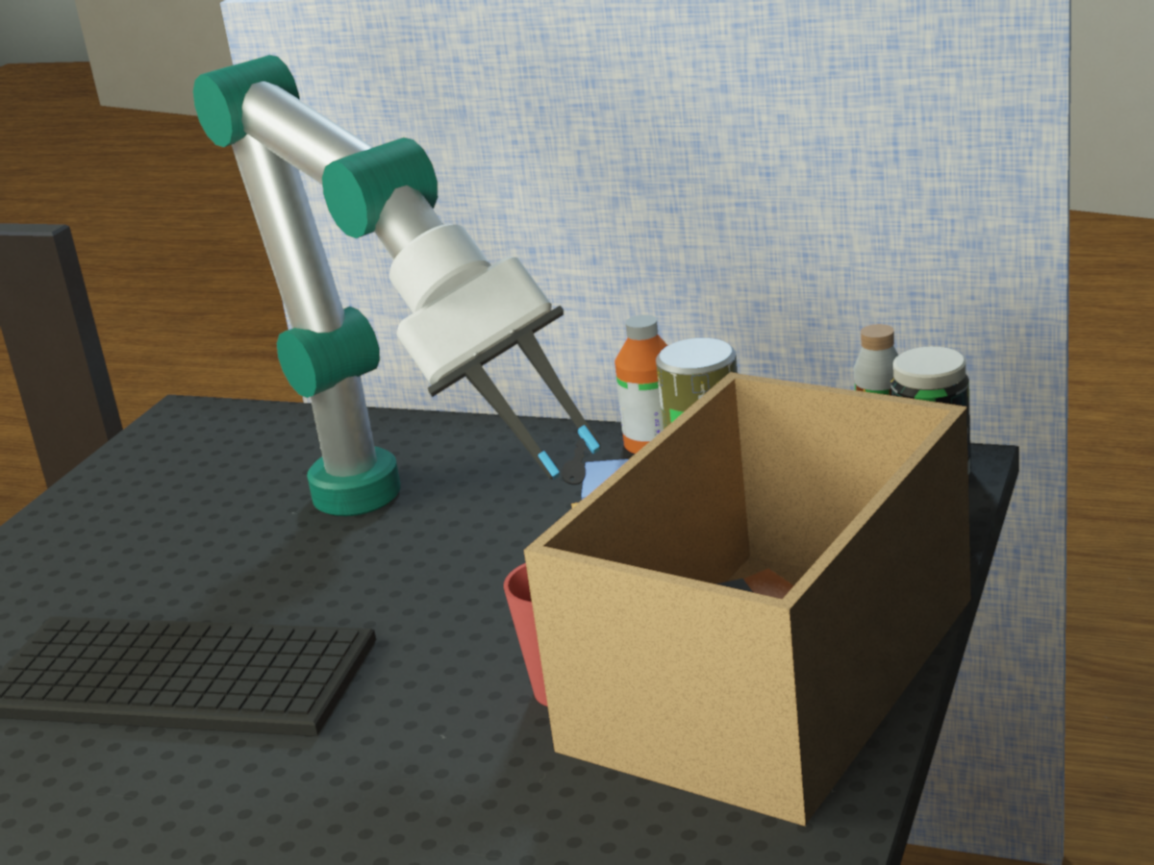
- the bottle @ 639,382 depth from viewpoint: 161 cm
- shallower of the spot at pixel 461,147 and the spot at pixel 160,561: the spot at pixel 160,561
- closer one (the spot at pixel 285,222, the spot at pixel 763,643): the spot at pixel 763,643
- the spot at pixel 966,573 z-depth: 134 cm
